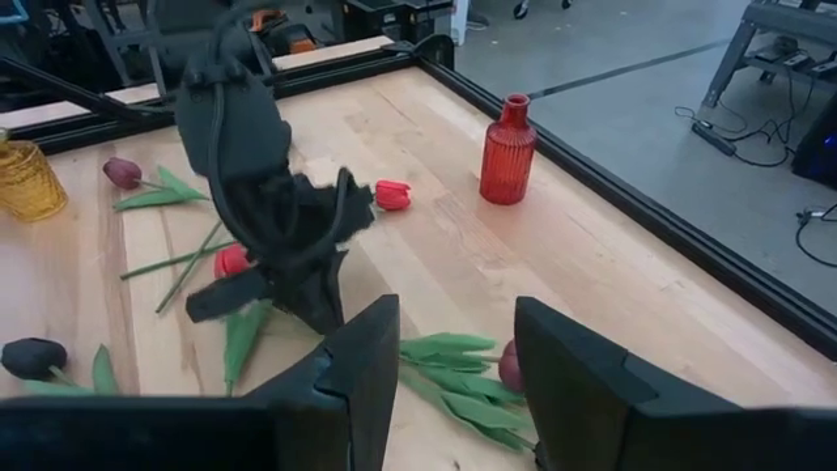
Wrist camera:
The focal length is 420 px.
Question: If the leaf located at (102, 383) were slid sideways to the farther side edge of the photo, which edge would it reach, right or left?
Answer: right

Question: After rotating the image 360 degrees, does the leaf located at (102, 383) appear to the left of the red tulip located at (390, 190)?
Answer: yes

